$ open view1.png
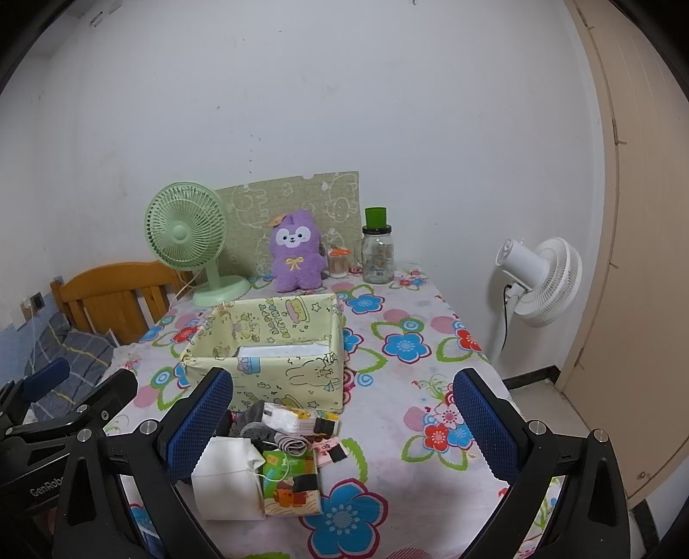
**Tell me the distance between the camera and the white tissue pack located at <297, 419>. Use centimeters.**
22.8

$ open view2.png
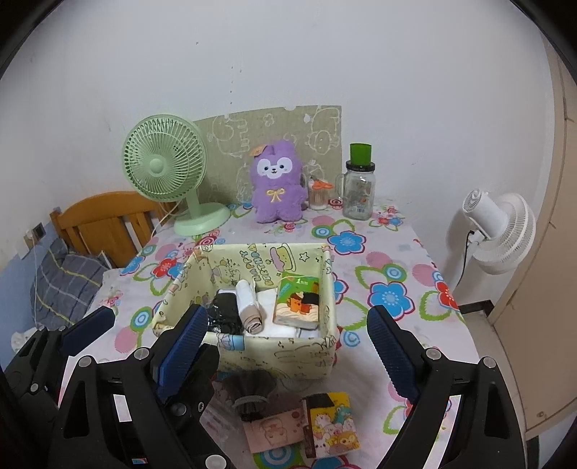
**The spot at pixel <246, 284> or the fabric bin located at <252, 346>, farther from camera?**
spot at pixel <246, 284>

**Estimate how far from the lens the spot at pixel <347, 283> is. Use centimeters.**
36.7

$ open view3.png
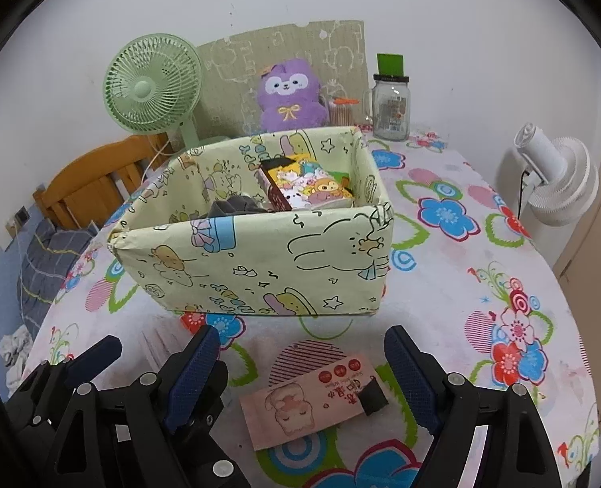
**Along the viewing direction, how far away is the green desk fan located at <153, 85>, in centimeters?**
31.0

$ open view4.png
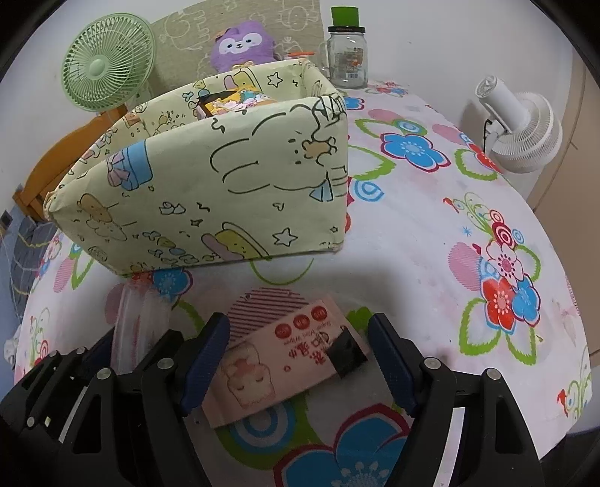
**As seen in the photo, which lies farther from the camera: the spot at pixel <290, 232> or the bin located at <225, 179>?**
spot at pixel <290, 232>

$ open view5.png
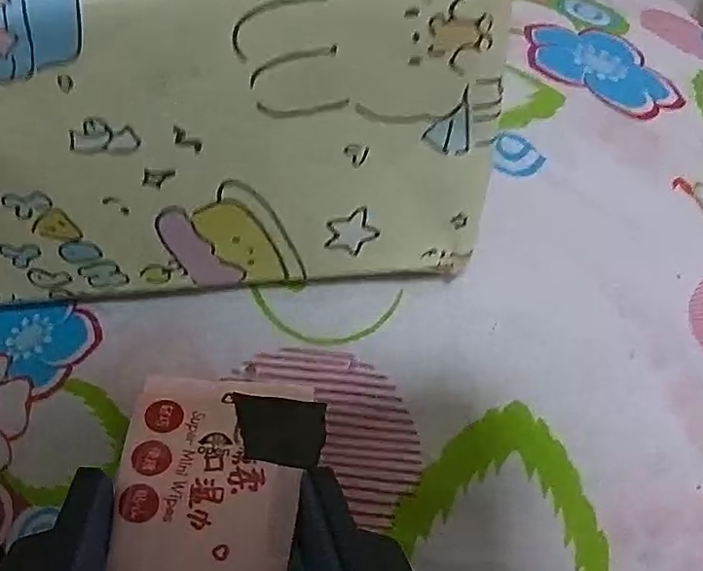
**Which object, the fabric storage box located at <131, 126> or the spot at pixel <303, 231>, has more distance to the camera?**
spot at pixel <303, 231>

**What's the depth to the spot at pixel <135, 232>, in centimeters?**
13.9

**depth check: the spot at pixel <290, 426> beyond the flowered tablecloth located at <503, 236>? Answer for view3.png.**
No.

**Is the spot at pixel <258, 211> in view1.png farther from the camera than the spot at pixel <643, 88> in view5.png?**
Yes.

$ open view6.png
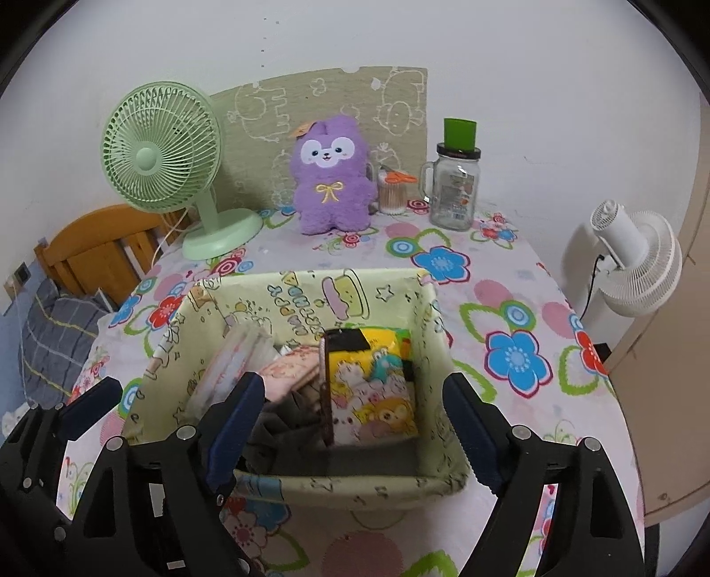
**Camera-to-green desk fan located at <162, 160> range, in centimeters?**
26.7

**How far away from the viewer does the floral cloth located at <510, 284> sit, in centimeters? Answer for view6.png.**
32.2

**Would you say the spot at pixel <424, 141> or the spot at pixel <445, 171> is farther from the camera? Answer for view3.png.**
spot at pixel <424, 141>

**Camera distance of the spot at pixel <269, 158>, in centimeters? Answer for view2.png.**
54.3

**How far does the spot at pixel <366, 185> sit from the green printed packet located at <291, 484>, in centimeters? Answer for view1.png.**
70.1

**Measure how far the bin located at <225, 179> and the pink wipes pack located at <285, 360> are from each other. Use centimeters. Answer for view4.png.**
8.9

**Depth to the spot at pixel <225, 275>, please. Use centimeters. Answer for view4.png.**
14.9

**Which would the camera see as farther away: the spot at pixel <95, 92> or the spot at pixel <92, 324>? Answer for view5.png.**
spot at pixel <92, 324>

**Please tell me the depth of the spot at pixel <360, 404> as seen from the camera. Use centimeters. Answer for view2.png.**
19.9

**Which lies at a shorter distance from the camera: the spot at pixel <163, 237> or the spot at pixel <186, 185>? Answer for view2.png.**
spot at pixel <186, 185>

